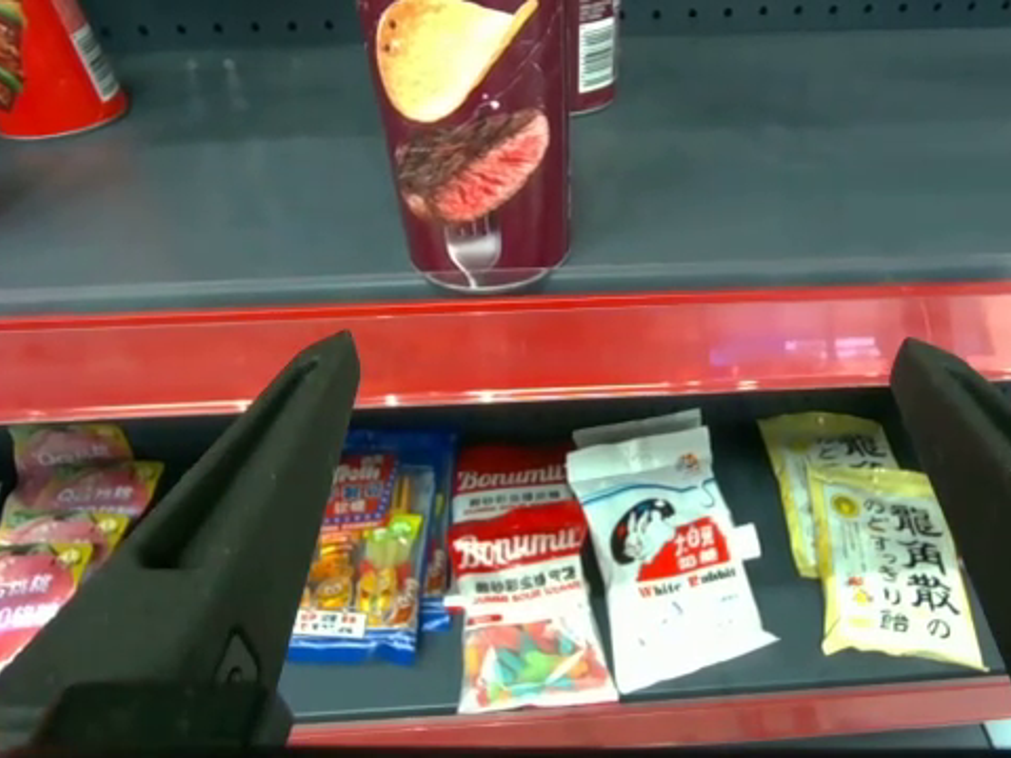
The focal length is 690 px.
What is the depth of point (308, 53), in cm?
46.8
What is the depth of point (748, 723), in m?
0.576
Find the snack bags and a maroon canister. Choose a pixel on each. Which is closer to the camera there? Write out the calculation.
Snack bags: pixel (677, 580), depth ≈ 60.0 cm
Maroon canister: pixel (472, 137), depth ≈ 22.0 cm
Compare the depths: 22.0 < 60.0
Closer to the camera: maroon canister
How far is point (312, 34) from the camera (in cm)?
47.4
